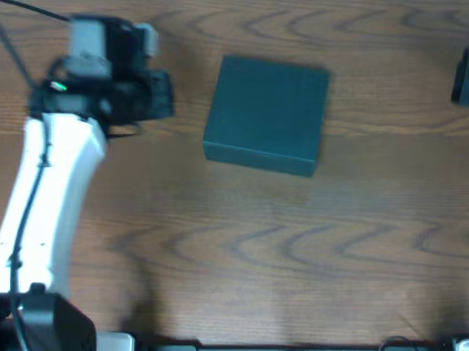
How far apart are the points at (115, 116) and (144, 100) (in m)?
0.117
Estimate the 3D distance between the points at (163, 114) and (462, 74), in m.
0.382
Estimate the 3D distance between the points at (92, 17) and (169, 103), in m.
0.159
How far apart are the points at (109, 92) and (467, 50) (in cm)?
38.0
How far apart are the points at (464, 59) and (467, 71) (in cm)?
1.4
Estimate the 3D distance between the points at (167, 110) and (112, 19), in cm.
14.5
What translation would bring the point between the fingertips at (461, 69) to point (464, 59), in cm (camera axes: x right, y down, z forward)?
-3.4, 0.8, -9.9
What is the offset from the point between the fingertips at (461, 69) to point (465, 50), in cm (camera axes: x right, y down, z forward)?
-3.4, -0.1, -10.0
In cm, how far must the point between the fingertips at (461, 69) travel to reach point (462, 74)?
10.9
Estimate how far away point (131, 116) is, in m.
0.651
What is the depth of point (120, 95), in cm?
56.3
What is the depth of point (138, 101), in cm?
64.5
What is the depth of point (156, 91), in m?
0.684
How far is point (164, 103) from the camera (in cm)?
68.4
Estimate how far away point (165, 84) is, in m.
0.679
